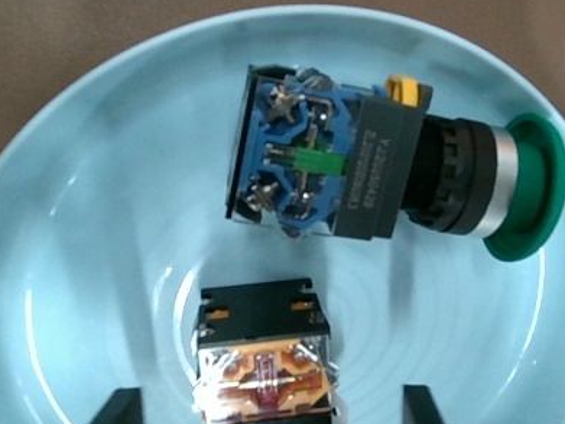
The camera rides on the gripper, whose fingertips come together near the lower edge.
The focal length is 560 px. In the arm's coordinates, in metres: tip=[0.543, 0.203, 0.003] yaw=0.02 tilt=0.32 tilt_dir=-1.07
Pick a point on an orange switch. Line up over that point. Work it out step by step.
Orange switch: at (265, 398)
Going straight down, the gripper lands at: (274, 407)
Error right in the image ≈ -0.004 m
Error up in the image ≈ 0.018 m
Image right, in the arm's axes = (cos(yaw), sin(yaw)) = (cos(0.02), sin(0.02)) = (1.000, 0.020)
Image up, in the arm's axes = (-sin(yaw), cos(yaw)) = (-0.020, 1.000)
Move = error right × image right + error up × image up = -0.004 × (1.000, 0.020) + 0.018 × (-0.020, 1.000) = (-0.004, 0.018) m
Target = tip + move = (0.543, 0.203) + (-0.004, 0.018) = (0.539, 0.221) m
Distance to move = √((-0.004)² + 0.018²) = 0.018 m
Lined up to begin with (within 0.02 m)? 0.018 < 0.02, so yes
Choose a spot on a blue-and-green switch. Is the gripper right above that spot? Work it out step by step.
Blue-and-green switch: at (334, 152)
Going straight down, the gripper lands at: (274, 407)
Error right in the image ≈ 0.015 m
Error up in the image ≈ 0.081 m
Image right, in the arm's axes = (cos(yaw), sin(yaw)) = (cos(0.02), sin(0.02)) = (1.000, 0.020)
Image up, in the arm's axes = (-sin(yaw), cos(yaw)) = (-0.020, 1.000)
Move = error right × image right + error up × image up = 0.015 × (1.000, 0.020) + 0.081 × (-0.020, 1.000) = (0.013, 0.081) m
Target = tip + move = (0.543, 0.203) + (0.013, 0.081) = (0.556, 0.284) m
Distance to move = √(0.013² + 0.081²) = 0.082 m
Lined up (within 0.02 m)? 0.082 ≥ 0.02, so no
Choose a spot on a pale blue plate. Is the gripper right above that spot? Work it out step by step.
Pale blue plate: at (61, 278)
Going straight down, the gripper lands at: (274, 407)
Error right in the image ≈ -0.056 m
Error up in the image ≈ 0.043 m
Image right, in the arm's axes = (cos(yaw), sin(yaw)) = (cos(0.02), sin(0.02)) = (1.000, 0.020)
Image up, in the arm's axes = (-sin(yaw), cos(yaw)) = (-0.020, 1.000)
Move = error right × image right + error up × image up = -0.056 × (1.000, 0.020) + 0.043 × (-0.020, 1.000) = (-0.057, 0.042) m
Target = tip + move = (0.543, 0.203) + (-0.057, 0.042) = (0.486, 0.245) m
Distance to move = √((-0.057)² + 0.042²) = 0.071 m
Lined up (within 0.02 m)? 0.071 ≥ 0.02, so no
